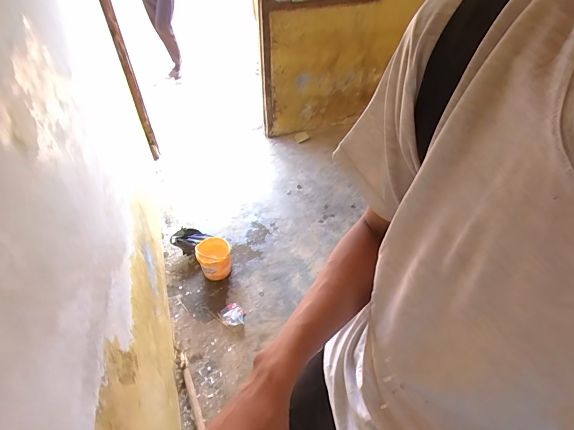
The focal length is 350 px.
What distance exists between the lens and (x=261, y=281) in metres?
1.644

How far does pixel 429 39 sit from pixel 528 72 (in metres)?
0.074

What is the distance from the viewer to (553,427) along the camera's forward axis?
233mm

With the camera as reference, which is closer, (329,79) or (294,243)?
(294,243)

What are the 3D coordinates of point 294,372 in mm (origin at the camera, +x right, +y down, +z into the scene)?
(7, 154, 337)

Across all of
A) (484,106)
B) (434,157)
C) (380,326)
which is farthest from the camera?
(380,326)

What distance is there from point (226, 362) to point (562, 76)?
143.0 centimetres

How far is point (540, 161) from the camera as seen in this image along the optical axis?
0.183 m

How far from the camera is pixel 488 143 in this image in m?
0.215

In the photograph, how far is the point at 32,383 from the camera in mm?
448

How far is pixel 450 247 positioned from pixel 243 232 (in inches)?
63.48

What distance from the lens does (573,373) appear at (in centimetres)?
20.4

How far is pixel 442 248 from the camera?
265 mm

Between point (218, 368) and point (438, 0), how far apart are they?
55.49 inches

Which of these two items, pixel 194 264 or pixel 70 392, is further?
pixel 194 264

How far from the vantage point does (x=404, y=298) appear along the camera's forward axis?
31.4cm

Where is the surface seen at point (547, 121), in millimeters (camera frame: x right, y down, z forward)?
(133, -48, 177)

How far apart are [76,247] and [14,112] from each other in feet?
0.864

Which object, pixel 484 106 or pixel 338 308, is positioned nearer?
pixel 484 106

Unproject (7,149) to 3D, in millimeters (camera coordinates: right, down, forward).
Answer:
(-427, -99, 528)

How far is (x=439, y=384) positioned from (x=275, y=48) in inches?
81.82

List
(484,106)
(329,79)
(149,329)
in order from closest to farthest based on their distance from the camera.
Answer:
(484,106) → (149,329) → (329,79)

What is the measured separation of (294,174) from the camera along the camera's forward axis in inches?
84.01
